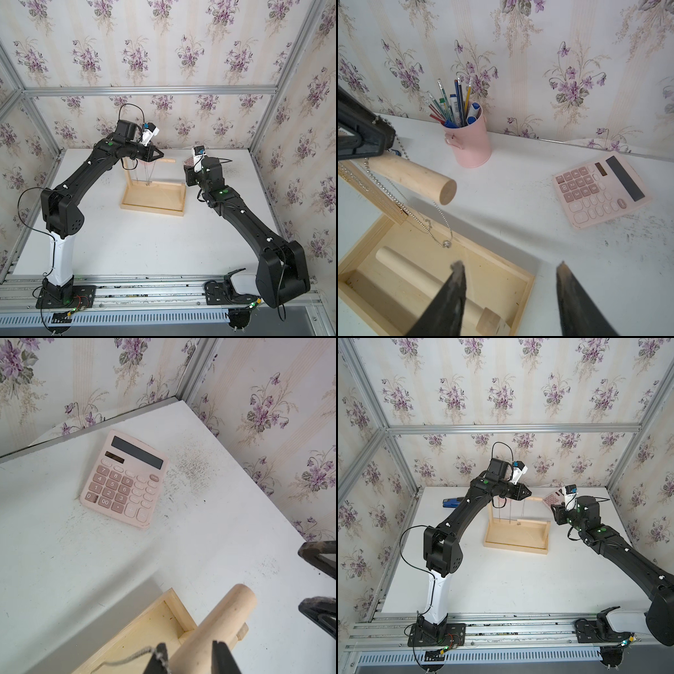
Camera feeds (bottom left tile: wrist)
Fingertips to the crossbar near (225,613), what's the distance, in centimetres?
3.3

